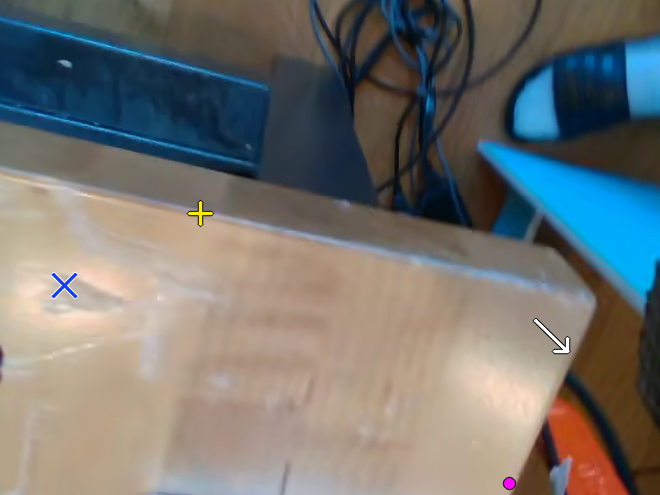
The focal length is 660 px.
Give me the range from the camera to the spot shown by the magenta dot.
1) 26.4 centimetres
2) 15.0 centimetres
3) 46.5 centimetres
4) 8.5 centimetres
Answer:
1
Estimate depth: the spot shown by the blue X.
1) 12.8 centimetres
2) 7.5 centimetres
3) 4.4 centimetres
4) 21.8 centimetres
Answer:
4
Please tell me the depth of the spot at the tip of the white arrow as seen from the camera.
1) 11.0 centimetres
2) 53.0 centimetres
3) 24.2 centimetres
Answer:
3
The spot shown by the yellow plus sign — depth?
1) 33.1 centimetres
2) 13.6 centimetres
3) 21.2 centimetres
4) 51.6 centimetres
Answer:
3
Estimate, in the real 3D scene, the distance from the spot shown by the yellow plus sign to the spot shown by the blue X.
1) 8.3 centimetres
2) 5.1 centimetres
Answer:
2
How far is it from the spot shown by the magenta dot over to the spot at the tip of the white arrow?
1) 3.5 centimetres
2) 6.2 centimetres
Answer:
2
